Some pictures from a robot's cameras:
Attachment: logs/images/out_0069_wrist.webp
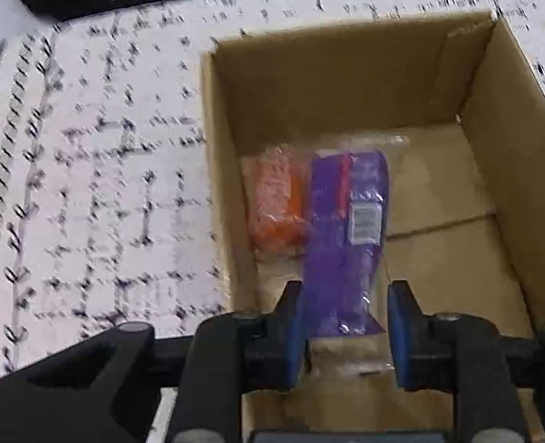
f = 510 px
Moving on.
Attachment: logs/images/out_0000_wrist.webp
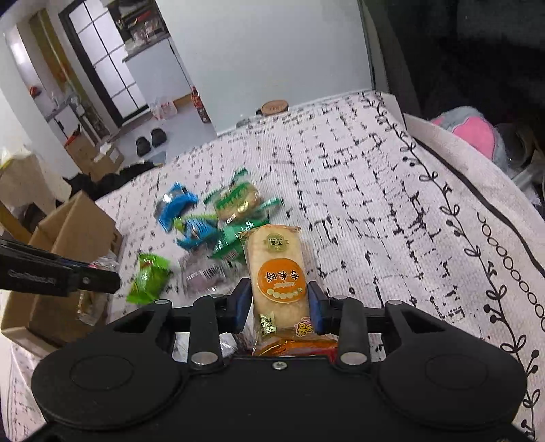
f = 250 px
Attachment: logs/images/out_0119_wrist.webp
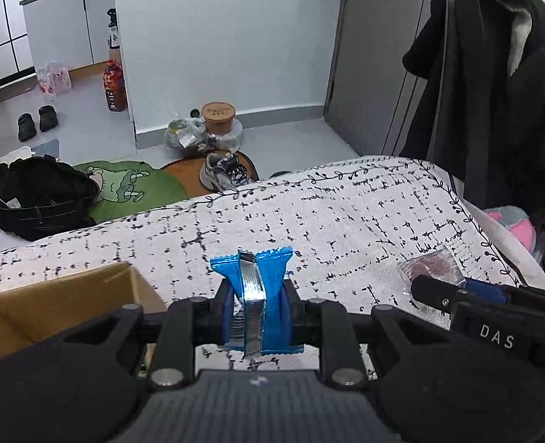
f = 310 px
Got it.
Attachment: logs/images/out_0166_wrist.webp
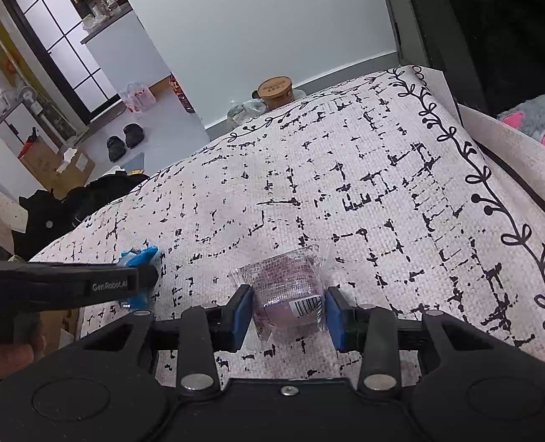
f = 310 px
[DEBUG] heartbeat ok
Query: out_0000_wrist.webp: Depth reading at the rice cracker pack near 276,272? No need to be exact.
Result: 0.14 m
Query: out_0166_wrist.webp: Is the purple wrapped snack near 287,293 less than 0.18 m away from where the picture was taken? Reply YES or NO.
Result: YES
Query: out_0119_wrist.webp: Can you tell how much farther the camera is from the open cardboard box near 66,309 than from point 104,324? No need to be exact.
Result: 0.13 m
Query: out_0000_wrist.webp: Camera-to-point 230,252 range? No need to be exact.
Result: 0.20 m
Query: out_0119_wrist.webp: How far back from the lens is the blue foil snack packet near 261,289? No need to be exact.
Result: 0.13 m
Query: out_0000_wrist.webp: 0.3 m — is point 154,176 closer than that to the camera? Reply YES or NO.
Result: NO
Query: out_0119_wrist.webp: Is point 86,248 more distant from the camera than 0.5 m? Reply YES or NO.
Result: NO
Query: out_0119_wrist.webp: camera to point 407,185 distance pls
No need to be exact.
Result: 0.41 m
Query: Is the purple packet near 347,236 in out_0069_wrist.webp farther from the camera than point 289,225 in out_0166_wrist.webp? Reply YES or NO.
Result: YES
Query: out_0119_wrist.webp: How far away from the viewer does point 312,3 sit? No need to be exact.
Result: 1.06 m
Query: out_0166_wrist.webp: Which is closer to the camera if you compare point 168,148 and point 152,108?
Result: point 168,148
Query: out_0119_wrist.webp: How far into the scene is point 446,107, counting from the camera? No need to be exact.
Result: 0.42 m
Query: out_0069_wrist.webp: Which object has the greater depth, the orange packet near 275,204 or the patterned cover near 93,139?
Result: the patterned cover
